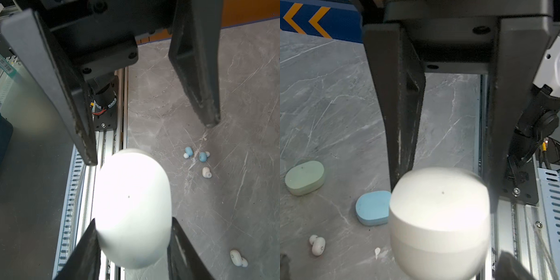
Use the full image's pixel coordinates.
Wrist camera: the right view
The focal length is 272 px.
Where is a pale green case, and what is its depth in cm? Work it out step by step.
Position in the image: (304, 177)
Opposite edges: (300, 163), (310, 192)
Apparent span = √((310 − 300)² + (192 − 163)²) = 31 px
True span ≈ 4.5 cm
Depth = focal length × true span / apparent span = 272 × 4.5 / 31 = 39.5 cm
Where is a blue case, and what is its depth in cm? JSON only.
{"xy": [372, 207], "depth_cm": 38.7}
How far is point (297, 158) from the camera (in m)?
0.470
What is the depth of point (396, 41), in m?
0.124
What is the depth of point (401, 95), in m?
0.131
